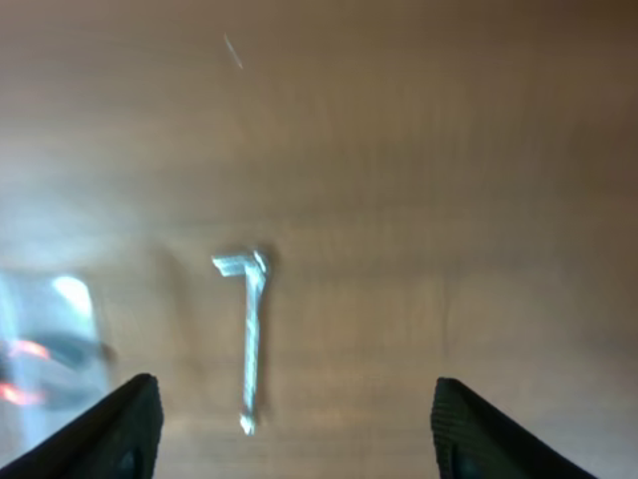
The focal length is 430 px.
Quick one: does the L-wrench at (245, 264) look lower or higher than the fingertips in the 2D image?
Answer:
Higher
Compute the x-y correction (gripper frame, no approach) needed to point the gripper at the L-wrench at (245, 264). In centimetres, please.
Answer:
3.9 centimetres left and 7.7 centimetres down
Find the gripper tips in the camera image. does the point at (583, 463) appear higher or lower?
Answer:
Lower
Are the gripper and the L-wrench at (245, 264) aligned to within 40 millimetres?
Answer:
Nope
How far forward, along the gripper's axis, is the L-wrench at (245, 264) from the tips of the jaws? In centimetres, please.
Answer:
Roughly 20.7 centimetres
